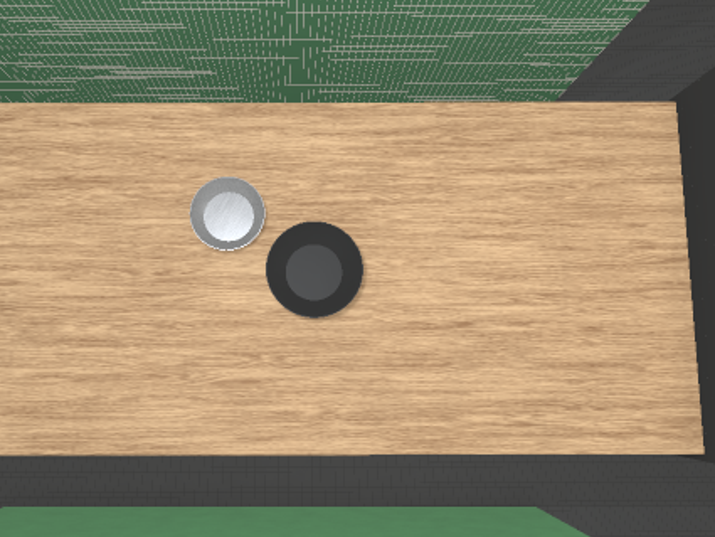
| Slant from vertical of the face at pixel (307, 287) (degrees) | 90 |
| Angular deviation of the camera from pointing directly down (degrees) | 9 |
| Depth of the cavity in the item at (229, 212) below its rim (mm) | 25 |
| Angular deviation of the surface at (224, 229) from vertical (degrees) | 89 |
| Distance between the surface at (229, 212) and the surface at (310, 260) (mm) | 148 |
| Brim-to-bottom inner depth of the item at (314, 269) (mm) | 36 |
